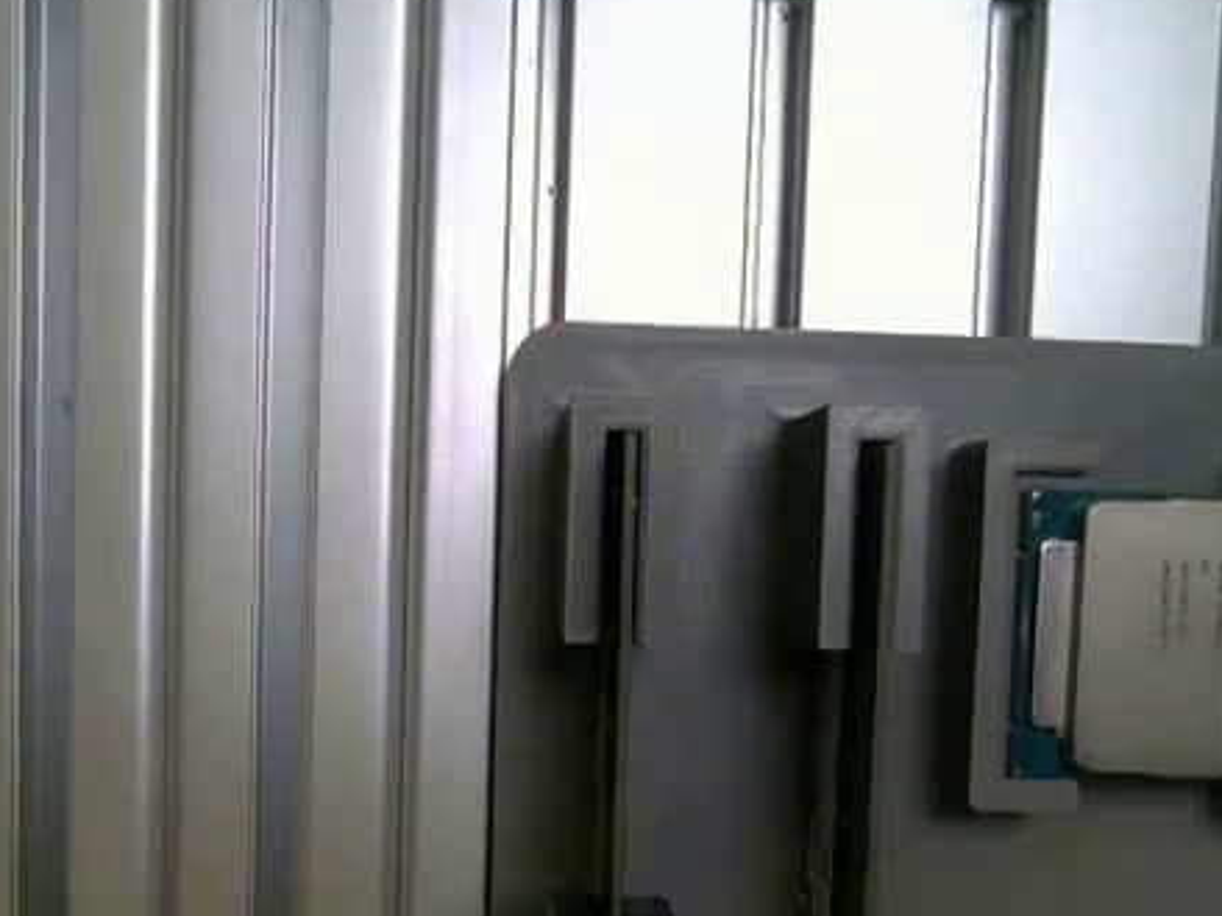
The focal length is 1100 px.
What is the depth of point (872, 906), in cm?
15.4
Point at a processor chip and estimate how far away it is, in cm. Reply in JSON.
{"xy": [1198, 591], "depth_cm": 16.5}
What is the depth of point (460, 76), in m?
0.18
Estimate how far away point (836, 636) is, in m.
0.15
